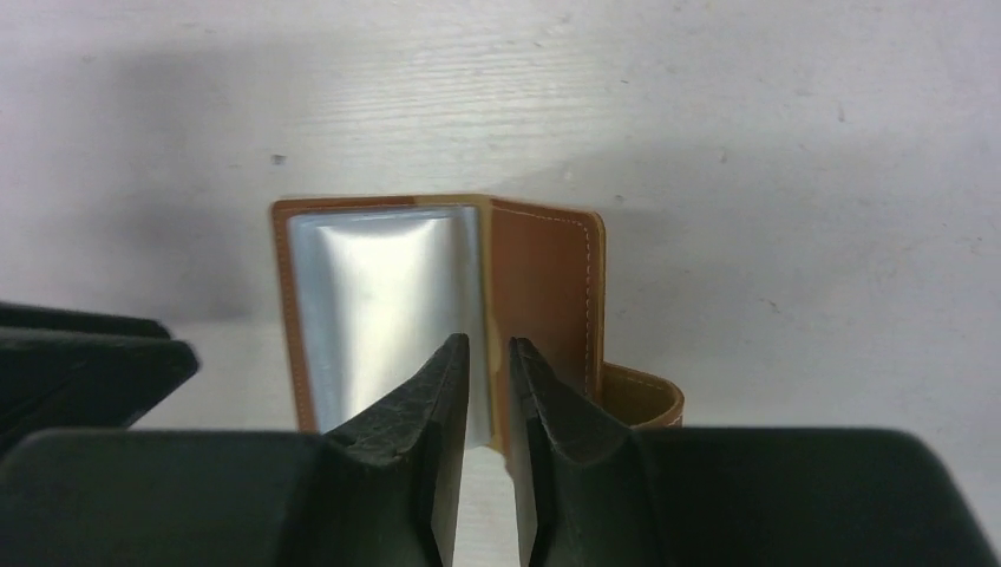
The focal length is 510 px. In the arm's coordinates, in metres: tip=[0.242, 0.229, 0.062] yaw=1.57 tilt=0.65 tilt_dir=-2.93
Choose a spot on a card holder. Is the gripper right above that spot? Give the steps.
Card holder: pixel (411, 268)
Where the gripper would land: (502, 311)
Gap right in the picture ≈ -0.034 m
Gap up in the picture ≈ 0.014 m
Picture right, in the arm's axes = (cos(yaw), sin(yaw)) = (cos(1.57), sin(1.57)) = (0.001, 1.000)
Picture up, in the arm's axes = (-sin(yaw), cos(yaw)) = (-1.000, 0.001)
Move = gap right × picture right + gap up × picture up = -0.034 × (0.001, 1.000) + 0.014 × (-1.000, 0.001) = (-0.014, -0.034) m
Target = tip + move = (0.242, 0.229) + (-0.014, -0.034) = (0.228, 0.195) m
Length of the move = √((-0.014)² + (-0.034)²) = 0.037 m
Lined up (within 0.02 m)? 0.037 ≥ 0.02, so no
